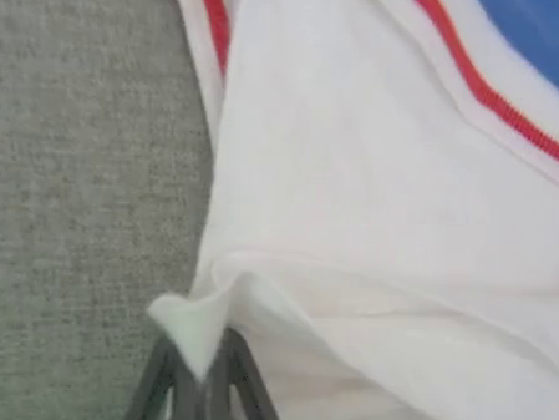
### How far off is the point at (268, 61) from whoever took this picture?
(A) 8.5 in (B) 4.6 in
B

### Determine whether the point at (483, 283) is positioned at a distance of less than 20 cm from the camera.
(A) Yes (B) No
A

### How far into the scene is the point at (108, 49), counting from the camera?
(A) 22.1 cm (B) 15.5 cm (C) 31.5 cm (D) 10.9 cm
D

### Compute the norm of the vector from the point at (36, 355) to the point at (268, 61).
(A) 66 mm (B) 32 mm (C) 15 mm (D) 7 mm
A

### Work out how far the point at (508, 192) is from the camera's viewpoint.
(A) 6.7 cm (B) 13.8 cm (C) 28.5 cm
B

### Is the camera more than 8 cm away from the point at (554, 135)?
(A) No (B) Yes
B

